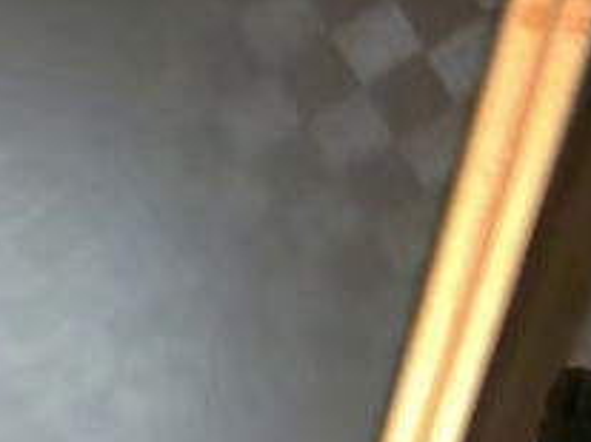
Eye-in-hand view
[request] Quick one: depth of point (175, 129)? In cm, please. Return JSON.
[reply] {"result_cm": 17.6}
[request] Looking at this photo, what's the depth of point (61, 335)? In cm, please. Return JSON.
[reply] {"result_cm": 19.0}
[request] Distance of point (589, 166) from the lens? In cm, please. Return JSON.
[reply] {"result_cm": 18.8}
